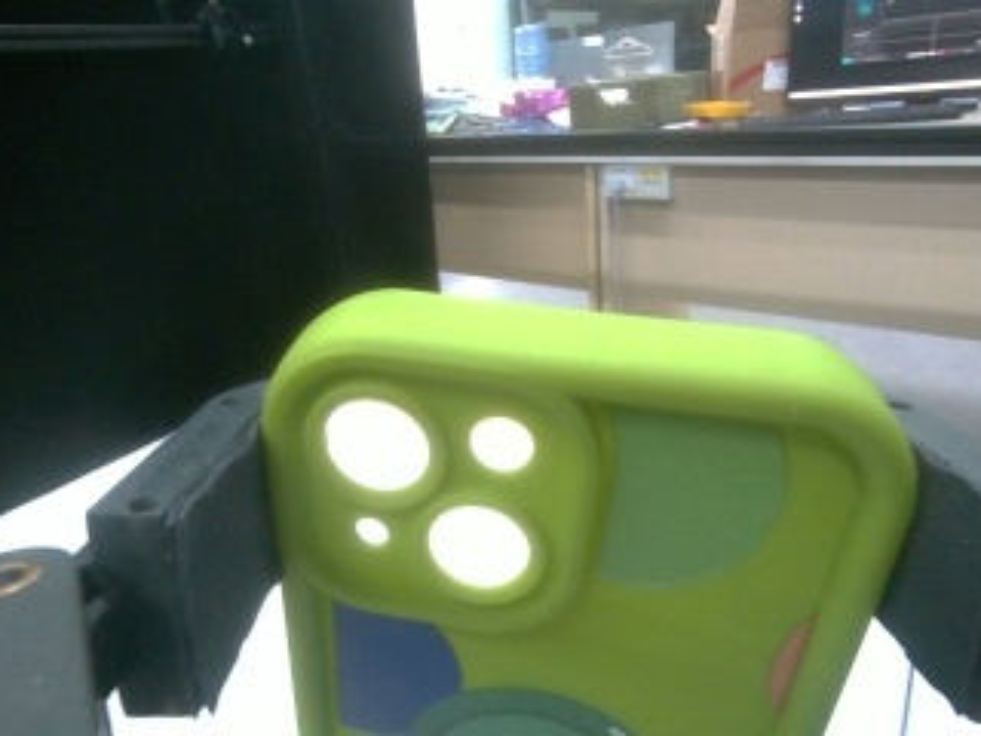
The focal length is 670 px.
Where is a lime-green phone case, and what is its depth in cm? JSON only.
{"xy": [596, 495], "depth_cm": 8.1}
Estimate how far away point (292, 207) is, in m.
1.550
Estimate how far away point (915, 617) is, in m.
0.080
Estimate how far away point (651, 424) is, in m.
0.078
